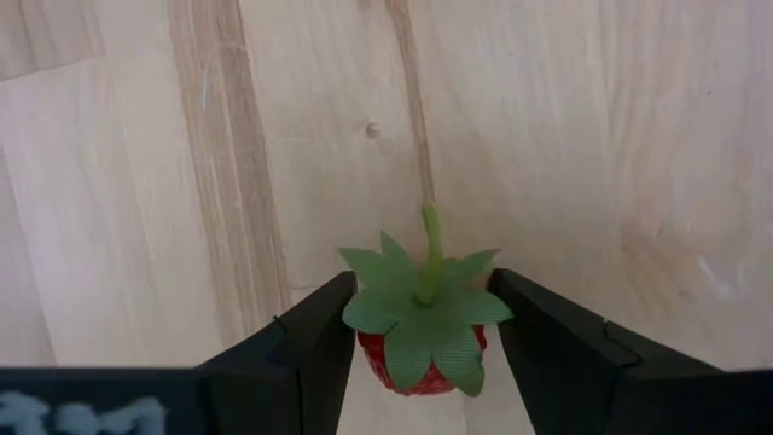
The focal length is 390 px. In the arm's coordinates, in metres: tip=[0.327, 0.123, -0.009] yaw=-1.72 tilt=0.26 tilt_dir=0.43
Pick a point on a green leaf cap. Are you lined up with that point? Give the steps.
Green leaf cap: at (424, 302)
Going straight down, the gripper lands at: (425, 285)
Error right in the picture ≈ 0.000 m
Error up in the picture ≈ -0.002 m
Picture right, in the arm's axes = (cos(yaw), sin(yaw)) = (cos(-1.72), sin(-1.72)) = (-0.149, -0.989)
Picture up, in the arm's axes = (-sin(yaw), cos(yaw)) = (0.989, -0.149)
Move = error right × picture right + error up × picture up = 0.000 × (-0.149, -0.989) + (-0.002) × (0.989, -0.149) = (-0.002, 0.000) m
New position = tip + move = (0.327, 0.123) + (-0.002, 0.000) = (0.325, 0.123) m
Length of the move = √((-0.002)² + 0.000²) = 0.002 m
Lined up (within 0.02 m)? 0.002 < 0.02, so yes
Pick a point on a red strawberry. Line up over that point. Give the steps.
Red strawberry: at (416, 326)
Going straight down, the gripper lands at: (425, 285)
Error right in the picture ≈ -0.002 m
Error up in the picture ≈ -0.006 m
Picture right, in the arm's axes = (cos(yaw), sin(yaw)) = (cos(-1.72), sin(-1.72)) = (-0.149, -0.989)
Picture up, in the arm's axes = (-sin(yaw), cos(yaw)) = (0.989, -0.149)
Move = error right × picture right + error up × picture up = -0.002 × (-0.149, -0.989) + (-0.006) × (0.989, -0.149) = (-0.006, 0.003) m
New position = tip + move = (0.327, 0.123) + (-0.006, 0.003) = (0.321, 0.126) m
Length of the move = √((-0.006)² + 0.003²) = 0.007 m
Lined up already (within 0.02 m)? 0.007 < 0.02, so yes
